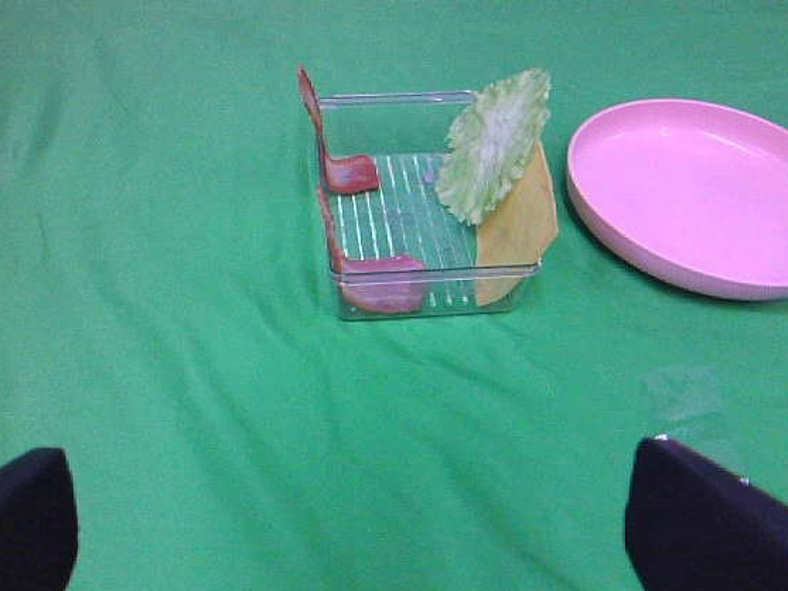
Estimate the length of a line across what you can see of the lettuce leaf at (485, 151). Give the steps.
Physical size ≈ 11.3 cm
Endpoints: (454, 215), (526, 71)
Apparent size = √((526 - 454)² + (215 - 71)²) = 161 px
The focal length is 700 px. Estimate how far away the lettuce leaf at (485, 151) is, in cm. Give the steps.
Depth = focal length · physical size / apparent size = 700 · 11.3 / 161 = 49.1 cm
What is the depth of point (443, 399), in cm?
42.3
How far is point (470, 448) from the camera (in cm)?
40.2
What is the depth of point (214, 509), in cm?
37.3
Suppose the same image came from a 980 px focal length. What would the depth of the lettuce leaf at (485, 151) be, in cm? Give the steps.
Depth = focal length · physical size / apparent size = 980 · 11.3 / 161 = 68.8 cm
